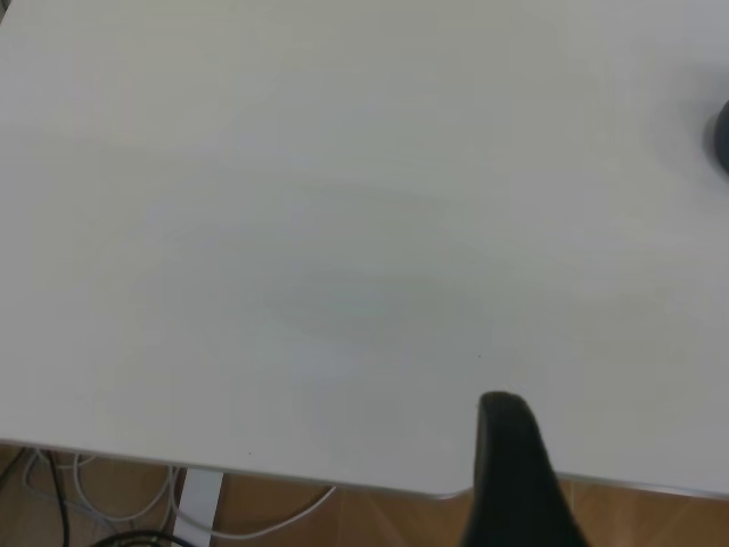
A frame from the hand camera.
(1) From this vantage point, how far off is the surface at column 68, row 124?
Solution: 488 mm
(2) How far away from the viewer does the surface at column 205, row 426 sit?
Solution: 412 mm
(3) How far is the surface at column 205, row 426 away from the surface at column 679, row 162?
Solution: 392 mm
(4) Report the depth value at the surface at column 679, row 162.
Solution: 531 mm
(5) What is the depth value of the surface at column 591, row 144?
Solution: 530 mm
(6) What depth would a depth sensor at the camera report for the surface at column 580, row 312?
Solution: 469 mm
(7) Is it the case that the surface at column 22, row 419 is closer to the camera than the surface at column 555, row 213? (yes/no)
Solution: yes
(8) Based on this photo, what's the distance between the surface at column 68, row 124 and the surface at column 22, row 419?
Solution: 207 mm
